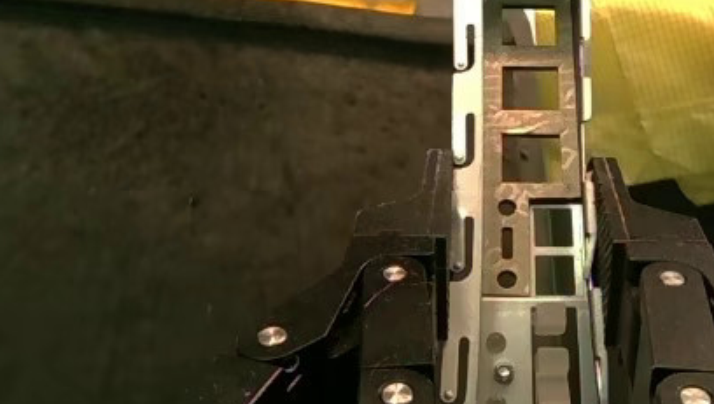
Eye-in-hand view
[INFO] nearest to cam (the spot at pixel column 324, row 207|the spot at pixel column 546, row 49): The spot at pixel column 546, row 49.
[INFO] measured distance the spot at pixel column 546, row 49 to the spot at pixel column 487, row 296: 54 millimeters.
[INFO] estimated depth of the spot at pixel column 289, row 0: 456 millimeters.
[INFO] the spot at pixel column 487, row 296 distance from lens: 134 millimeters.
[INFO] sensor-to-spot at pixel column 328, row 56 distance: 448 millimeters.
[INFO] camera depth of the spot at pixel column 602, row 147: 531 millimeters.
